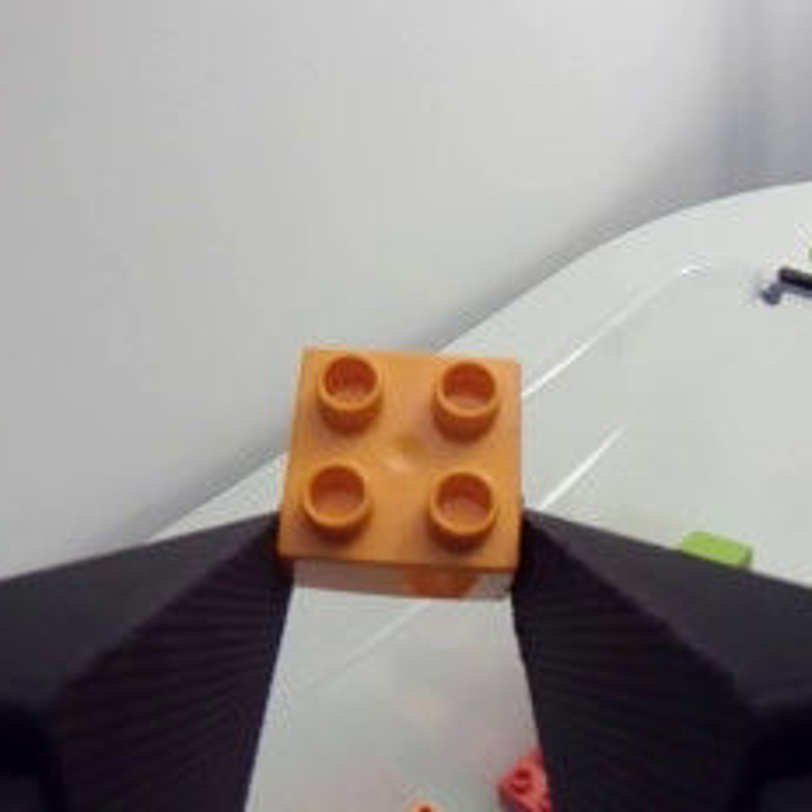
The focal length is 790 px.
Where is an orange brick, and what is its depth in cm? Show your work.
Location: (407, 467)
Opposite edges: (283, 466), (521, 478)
Span in the image = sqrt((521 - 283)^2 + (478 - 466)^2) = 238 px
True span: about 3.1 cm
Depth = focal length * true span / span in the image = 790 * 3.1 / 238 = 10.3 cm
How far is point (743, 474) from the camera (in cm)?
32.3
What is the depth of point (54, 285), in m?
0.397
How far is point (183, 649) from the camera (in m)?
0.062
